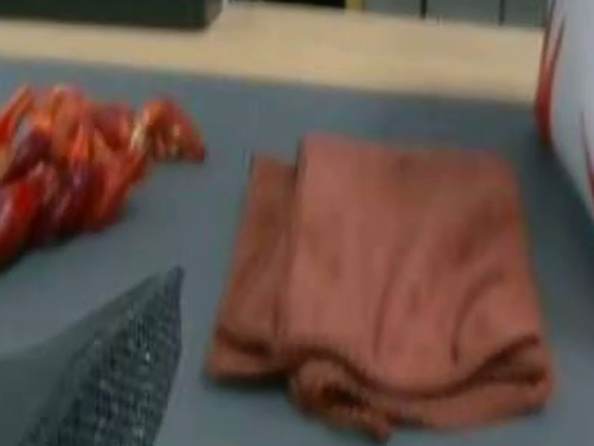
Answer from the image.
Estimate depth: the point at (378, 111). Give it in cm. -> around 59.4cm
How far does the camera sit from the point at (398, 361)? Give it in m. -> around 0.299m
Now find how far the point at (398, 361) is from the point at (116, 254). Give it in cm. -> around 16.6cm
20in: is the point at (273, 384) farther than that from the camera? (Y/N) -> N
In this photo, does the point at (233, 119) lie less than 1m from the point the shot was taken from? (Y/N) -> Y
